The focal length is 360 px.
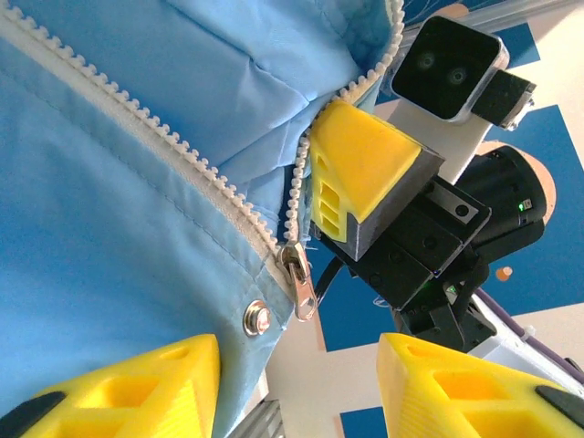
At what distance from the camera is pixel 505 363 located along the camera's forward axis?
29.4 cm

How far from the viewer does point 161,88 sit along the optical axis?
0.10 meters

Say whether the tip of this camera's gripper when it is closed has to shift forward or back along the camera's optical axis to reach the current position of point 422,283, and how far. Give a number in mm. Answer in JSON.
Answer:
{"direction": "forward", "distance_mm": 70}

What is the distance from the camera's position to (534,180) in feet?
0.77

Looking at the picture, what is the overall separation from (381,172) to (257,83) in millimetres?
50

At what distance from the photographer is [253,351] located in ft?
0.34

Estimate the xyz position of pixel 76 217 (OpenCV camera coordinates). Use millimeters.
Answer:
(-58, 0, 96)

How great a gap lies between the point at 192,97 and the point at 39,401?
3.10 inches

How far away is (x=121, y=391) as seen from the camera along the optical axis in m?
0.07

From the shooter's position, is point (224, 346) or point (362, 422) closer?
point (224, 346)

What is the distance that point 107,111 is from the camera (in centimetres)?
9.1

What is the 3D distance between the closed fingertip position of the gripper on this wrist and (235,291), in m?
0.02

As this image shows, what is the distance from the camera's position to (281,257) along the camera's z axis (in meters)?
0.10

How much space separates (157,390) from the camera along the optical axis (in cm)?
6.6

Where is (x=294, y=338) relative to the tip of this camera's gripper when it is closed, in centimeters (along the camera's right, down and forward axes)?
(0.2, 22.8, 68.8)

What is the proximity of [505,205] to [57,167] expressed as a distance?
248 mm

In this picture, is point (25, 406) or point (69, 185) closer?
point (25, 406)

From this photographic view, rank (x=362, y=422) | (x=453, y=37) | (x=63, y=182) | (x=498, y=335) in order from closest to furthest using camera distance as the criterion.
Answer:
(x=63, y=182), (x=453, y=37), (x=498, y=335), (x=362, y=422)

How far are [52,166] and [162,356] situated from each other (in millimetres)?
56

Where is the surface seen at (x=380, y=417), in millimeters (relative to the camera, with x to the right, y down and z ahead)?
(180, 408, 730)

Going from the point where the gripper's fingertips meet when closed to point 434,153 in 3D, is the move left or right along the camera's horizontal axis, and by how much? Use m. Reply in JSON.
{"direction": "right", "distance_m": 0.055}

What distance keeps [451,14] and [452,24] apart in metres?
0.81

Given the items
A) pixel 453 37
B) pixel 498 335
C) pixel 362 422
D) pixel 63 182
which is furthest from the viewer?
pixel 362 422

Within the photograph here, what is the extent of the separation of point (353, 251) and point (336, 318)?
26.00 inches

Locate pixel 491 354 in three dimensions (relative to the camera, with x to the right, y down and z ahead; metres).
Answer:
(0.161, 0.110, 0.287)

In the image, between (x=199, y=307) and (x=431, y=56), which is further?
(x=431, y=56)

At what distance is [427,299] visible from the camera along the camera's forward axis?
26.5 centimetres
